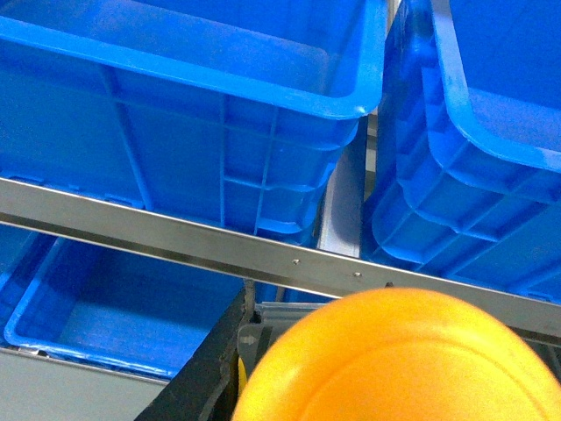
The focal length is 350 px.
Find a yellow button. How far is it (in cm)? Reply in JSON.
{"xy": [395, 360], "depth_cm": 5.9}
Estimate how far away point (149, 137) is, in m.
0.22
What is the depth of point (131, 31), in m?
0.44
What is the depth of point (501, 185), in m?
0.20
